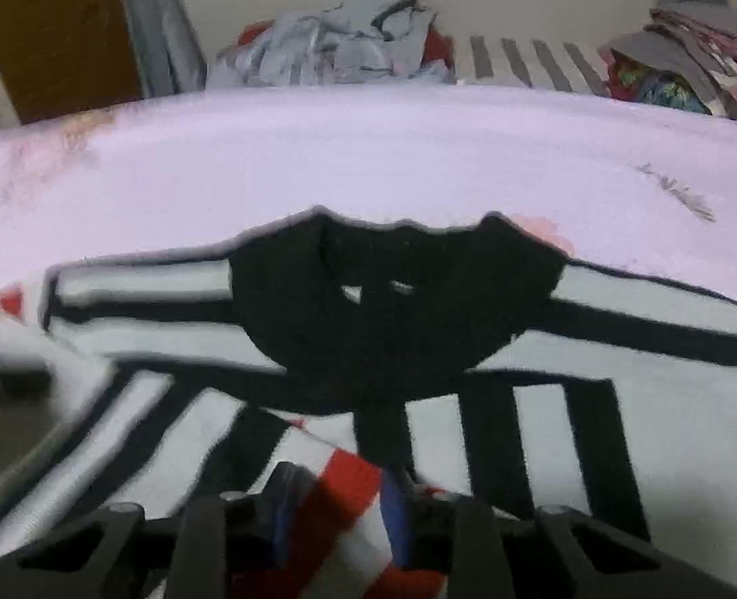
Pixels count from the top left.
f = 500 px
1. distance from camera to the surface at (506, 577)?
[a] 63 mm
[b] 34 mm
a
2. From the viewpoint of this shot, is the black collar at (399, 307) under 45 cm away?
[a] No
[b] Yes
b
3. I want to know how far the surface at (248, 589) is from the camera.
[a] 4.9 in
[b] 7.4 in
a
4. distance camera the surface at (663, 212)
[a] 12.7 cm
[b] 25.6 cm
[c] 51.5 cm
b
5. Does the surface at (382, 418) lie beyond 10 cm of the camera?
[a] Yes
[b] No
a
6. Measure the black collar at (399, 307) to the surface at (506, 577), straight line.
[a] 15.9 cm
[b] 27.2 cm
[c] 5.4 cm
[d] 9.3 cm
a
